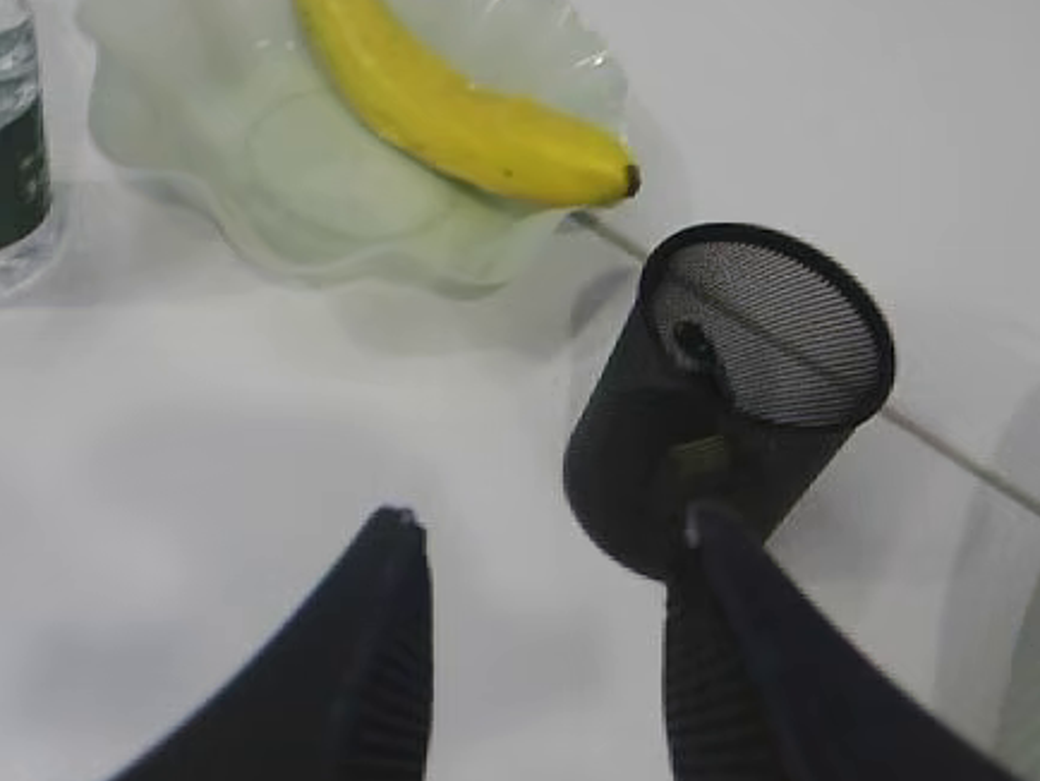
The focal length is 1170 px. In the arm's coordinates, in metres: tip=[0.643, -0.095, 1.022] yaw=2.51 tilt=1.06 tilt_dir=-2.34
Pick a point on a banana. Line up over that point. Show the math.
Banana: pixel (434, 77)
Spot straight below the gripper: below the picture
Offset right in the picture ≈ 0.019 m
Offset up in the picture ≈ 0.316 m
Picture right, in the arm's axes = (cos(yaw), sin(yaw)) = (cos(2.51), sin(2.51)) = (-0.807, 0.590)
Picture up, in the arm's axes = (-sin(yaw), cos(yaw)) = (-0.590, -0.807)
Move = offset right · picture right + offset up · picture up = 0.019 · (-0.807, 0.590) + 0.316 · (-0.590, -0.807) = (-0.202, -0.244) m
New position = tip + move = (0.643, -0.095) + (-0.202, -0.244) = (0.441, -0.339) m
Distance to move = √((-0.202)² + (-0.244)²) = 0.317 m
Lined up before moving (within 0.02 m)? 0.317 ≥ 0.02, so no
